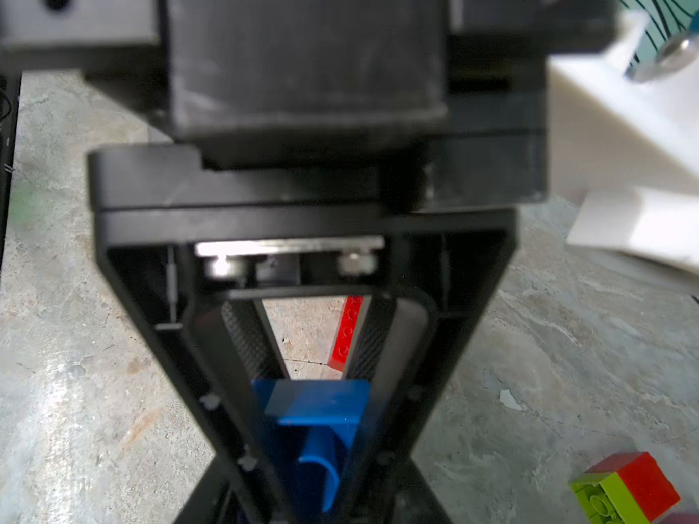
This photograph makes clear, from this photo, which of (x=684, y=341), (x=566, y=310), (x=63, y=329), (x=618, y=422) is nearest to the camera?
(x=63, y=329)

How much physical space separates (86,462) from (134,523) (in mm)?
50

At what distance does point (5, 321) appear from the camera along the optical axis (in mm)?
239

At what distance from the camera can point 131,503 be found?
21.7cm

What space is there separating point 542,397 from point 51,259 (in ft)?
1.524

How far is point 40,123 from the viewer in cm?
33.3

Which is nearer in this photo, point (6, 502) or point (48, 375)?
point (6, 502)

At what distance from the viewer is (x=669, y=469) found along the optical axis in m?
0.361

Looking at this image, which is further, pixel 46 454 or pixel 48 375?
pixel 48 375

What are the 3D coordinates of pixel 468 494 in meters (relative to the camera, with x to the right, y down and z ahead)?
(0.090, 0.168, 0.292)

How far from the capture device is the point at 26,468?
20.5 cm

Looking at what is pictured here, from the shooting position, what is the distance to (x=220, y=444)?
0.203ft

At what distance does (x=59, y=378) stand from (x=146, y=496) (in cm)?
10.3

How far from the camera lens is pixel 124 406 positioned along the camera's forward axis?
23.9 centimetres

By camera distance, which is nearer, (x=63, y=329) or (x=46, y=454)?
(x=46, y=454)

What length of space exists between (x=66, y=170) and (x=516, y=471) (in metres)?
0.495

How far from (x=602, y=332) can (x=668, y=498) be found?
0.498 feet

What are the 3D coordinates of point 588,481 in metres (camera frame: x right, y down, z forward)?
(0.185, 0.162, 0.309)

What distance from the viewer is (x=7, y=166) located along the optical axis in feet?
0.973

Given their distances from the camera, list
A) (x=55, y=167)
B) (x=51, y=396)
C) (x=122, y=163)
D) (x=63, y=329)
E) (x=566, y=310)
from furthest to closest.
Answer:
(x=566, y=310)
(x=55, y=167)
(x=63, y=329)
(x=51, y=396)
(x=122, y=163)

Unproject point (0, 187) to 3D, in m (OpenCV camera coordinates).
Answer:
(-0.337, -0.067, 0.286)

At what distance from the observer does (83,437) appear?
223 mm

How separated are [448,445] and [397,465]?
0.866 feet
